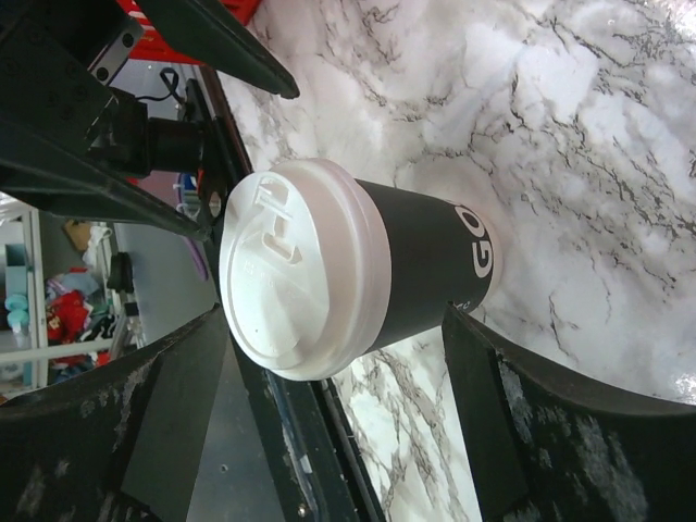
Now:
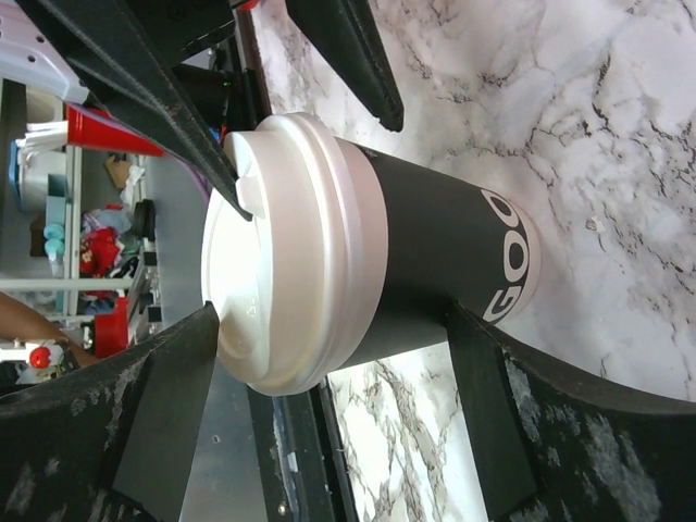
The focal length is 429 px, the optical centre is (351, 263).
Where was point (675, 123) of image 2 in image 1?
[568, 115]
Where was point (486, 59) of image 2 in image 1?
[428, 85]
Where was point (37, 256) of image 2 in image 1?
[1, 329]
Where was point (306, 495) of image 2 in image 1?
[322, 491]
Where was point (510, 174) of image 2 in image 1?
[460, 170]
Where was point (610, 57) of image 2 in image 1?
[517, 74]
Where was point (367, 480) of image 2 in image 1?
[378, 455]
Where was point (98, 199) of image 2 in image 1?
[59, 265]
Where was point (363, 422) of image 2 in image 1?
[369, 404]
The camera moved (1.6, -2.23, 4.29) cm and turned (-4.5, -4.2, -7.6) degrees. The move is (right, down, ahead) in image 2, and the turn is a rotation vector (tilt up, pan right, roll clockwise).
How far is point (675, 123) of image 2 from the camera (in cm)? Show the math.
In image 1: (568, 115)
Lens distortion: small
Corrected for the turn = (568, 115) rotated by (4.5, 4.2, 7.6) degrees = (638, 104)
Disparity in x = 638 - 675 = -37 px
Pixels from centre = 638 - 351 = 287 px
Depth = (focal length · move right - pixels from centre · move ahead) / disparity = (429 · 1.6 - 287 · 4.29) / (-37) = (686.4 - 1231.23) / (-37) = -544.83 / (-37) = 14.7 cm
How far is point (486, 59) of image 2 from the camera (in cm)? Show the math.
In image 1: (428, 85)
Lens distortion: small
Corrected for the turn = (428, 85) rotated by (4.5, 4.2, 7.6) degrees = (491, 55)
Disparity in x = 491 - 486 = 5 px, too small to triangulate
Depth ≈ 20.2 cm
